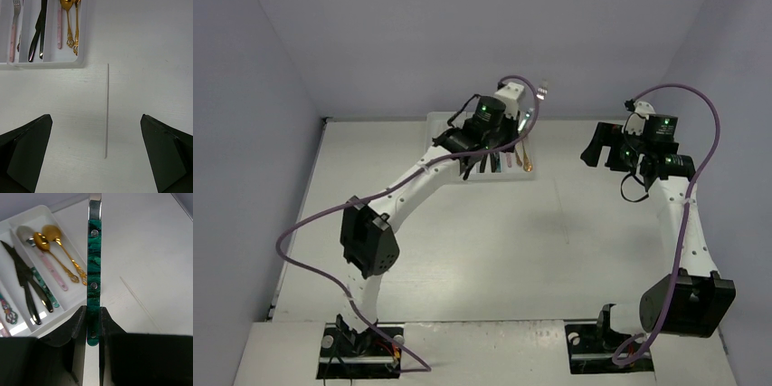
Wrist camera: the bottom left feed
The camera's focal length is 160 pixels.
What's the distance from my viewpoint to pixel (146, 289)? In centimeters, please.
41.8 centimeters
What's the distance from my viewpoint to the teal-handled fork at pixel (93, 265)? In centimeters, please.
12.9 centimeters
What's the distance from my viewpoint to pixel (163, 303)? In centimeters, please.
41.5 centimeters
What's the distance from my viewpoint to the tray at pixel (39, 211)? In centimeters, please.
40.1 centimeters
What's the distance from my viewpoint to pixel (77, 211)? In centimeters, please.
44.6 centimeters
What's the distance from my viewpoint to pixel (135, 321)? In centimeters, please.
39.4 centimeters
